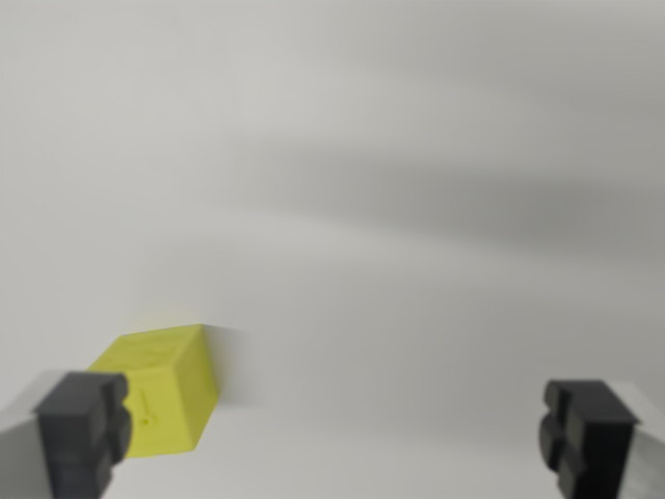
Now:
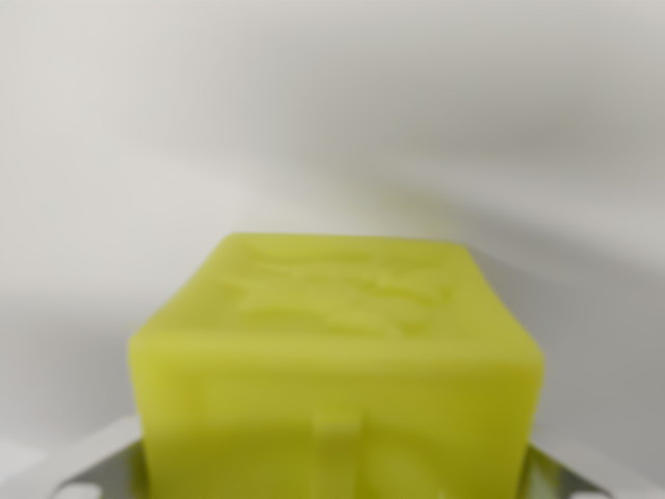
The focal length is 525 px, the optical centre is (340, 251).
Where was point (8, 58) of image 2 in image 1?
[41, 298]
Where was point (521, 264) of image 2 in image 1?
[223, 330]
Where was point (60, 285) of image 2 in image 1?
[73, 365]
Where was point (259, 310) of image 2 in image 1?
[116, 368]
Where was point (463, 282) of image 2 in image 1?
[184, 346]
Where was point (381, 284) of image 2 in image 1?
[157, 352]
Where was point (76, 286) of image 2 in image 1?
[78, 364]
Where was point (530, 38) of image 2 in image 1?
[200, 262]
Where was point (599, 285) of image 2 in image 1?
[252, 332]
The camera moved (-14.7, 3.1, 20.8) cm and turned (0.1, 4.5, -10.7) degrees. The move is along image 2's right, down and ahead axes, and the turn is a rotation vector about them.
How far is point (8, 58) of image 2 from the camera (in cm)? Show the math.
Match in image 1: (41, 298)
Lens distortion: small
Corrected for the turn = (41, 298) rotated by (-0.1, -4.5, 10.7) degrees = (-20, 238)
Disparity in y = 238 − 58 = 180 px
Pixels from centre = 238 − 251 = -13 px
Depth = (focal length × move down − pixels from centre × move ahead) / disparity = (525 × 3.1 − (-13) × 20.8) / 180 = (1627.5 − (-270.4)) / 180 = 1897.9 / 180 = 10.5 cm
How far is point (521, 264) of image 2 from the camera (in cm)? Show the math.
Match in image 1: (223, 330)
Lens distortion: small
Corrected for the turn = (223, 330) rotated by (-0.1, -4.5, 10.7) degrees = (166, 305)
Disparity in x = 166 − 521 = -355 px
Pixels from centre = 166 − 340 = -174 px
Depth = (focal length × move right − pixels from centre × move ahead) / disparity = (525 × (-14.7) − (-174) × 20.8) / (-355) = (-7717.5 − (-3619.2)) / (-355) = -4098.3 / (-355) = 11.5 cm
